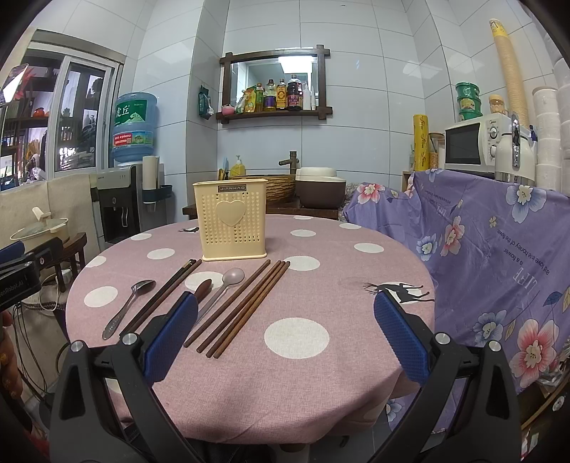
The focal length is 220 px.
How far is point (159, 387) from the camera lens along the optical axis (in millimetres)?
135

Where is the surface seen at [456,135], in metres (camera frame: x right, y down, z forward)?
(0.832, -0.459, 0.748)

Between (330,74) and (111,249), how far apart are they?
1530mm

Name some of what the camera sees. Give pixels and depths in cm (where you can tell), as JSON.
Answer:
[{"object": "metal spoon", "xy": [127, 306], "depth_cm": 24.4}, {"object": "rice cooker", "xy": [318, 190], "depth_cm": 92.8}, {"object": "pink dotted tablecloth", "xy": [285, 373], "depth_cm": 17.0}, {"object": "microwave", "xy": [470, 146]}, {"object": "small brown spoon", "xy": [203, 287], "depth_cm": 29.9}, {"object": "purple floral cloth", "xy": [499, 267]}]

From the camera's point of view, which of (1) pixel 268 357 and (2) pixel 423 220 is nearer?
(1) pixel 268 357

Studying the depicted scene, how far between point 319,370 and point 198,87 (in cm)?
142.9

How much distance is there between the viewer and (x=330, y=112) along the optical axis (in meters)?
1.230

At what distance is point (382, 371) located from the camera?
0.528 ft

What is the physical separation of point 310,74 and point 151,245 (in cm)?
140.9

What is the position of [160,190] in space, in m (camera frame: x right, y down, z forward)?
(-0.622, -0.197, 0.956)

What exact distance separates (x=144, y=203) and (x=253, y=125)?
863 mm

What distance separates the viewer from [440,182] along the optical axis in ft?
2.678

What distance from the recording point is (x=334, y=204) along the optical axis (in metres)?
0.962

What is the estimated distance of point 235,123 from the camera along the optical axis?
136.0 centimetres

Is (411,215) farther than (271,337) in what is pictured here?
Yes

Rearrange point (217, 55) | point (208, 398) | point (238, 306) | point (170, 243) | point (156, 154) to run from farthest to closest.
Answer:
1. point (217, 55)
2. point (156, 154)
3. point (170, 243)
4. point (238, 306)
5. point (208, 398)

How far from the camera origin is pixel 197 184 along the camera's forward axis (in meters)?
0.374

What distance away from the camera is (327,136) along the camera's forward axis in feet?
4.306
